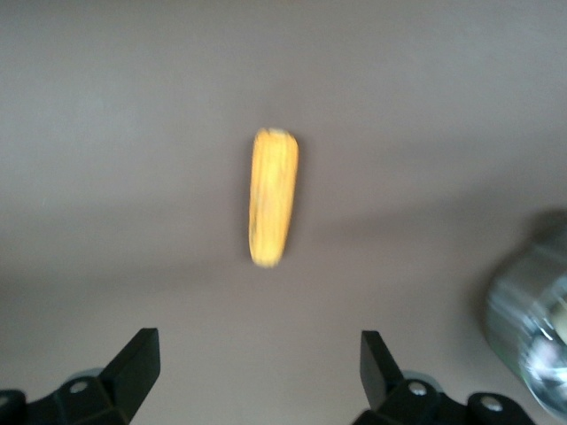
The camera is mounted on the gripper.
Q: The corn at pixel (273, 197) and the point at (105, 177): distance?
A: approx. 0.213 metres
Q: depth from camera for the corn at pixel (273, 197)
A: approx. 0.381 metres
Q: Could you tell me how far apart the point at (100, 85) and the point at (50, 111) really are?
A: approx. 0.068 metres
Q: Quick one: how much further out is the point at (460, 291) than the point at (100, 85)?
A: approx. 0.071 metres
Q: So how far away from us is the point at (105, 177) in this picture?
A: approx. 0.419 metres
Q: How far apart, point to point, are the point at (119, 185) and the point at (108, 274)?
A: approx. 0.123 metres
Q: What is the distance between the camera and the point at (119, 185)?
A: approx. 0.422 metres
